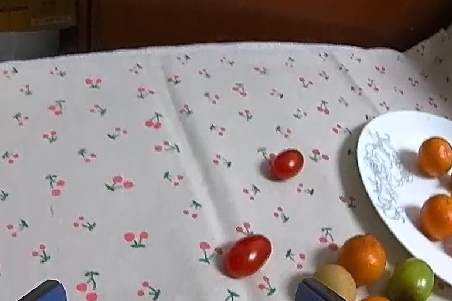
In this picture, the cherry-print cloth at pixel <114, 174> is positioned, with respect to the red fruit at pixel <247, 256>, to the left.
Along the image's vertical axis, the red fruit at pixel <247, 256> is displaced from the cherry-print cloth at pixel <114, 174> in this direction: down.
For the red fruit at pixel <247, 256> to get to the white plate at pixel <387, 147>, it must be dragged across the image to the right.
